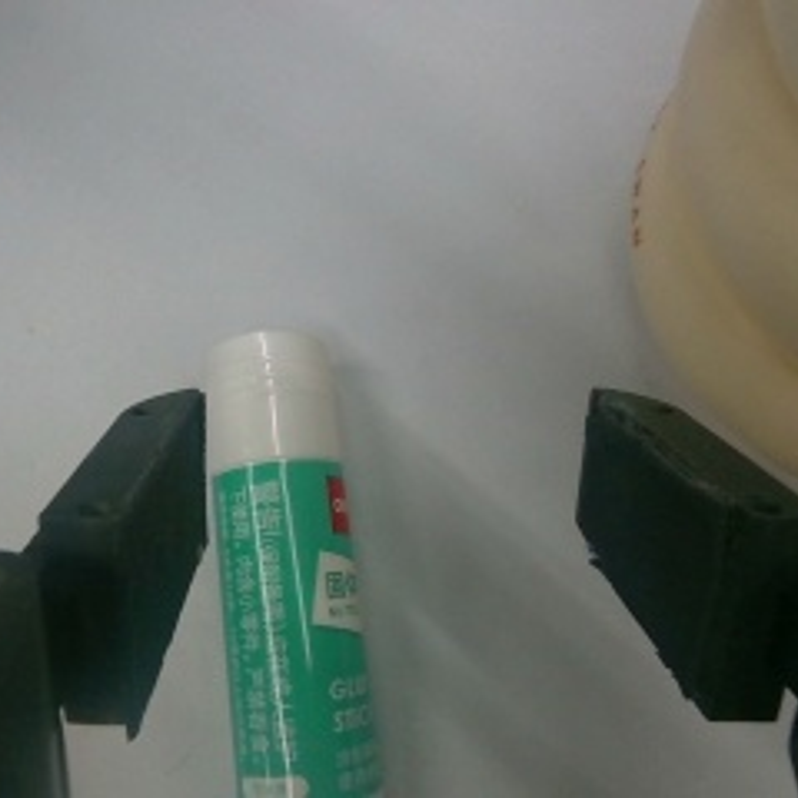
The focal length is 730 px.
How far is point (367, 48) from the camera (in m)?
0.176
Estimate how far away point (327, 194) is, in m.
0.168
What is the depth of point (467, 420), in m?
0.150
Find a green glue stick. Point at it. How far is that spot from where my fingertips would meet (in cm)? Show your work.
Where the fingertips would meet: at (388, 440), depth: about 11.2 cm
Green glue stick: at (300, 696), depth: about 11.8 cm
Ahead = object depth - fingertip depth = 11.8 - 11.2 = 0.6 cm
Right of the fingertips: about -1.4 cm
Down from the fingertips: about 4.2 cm
Total distance = sqrt(ahead^2 + right^2 + down^2) = sqrt(0.6^2 + (-1.4)^2 + 4.2^2) = 4.5 cm
